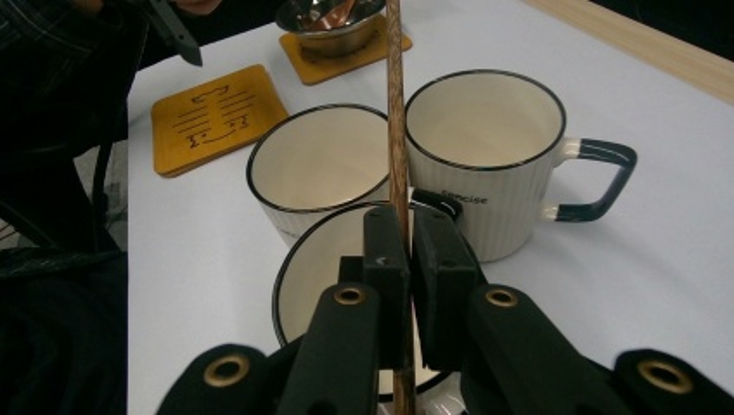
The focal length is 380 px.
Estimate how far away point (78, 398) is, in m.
0.298
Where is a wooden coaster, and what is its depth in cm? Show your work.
Location: (215, 118)
Edge pixels: (153, 144), (276, 90)
Size in the image = sqrt((276 - 153)^2 + (144 - 90)^2) = 134 px
Actual size ≈ 14.3 cm
Distance = focal length * actual size / size in the image = 380 * 14.3 / 134 = 40.6 cm
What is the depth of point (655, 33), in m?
0.389
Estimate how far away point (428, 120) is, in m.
0.241
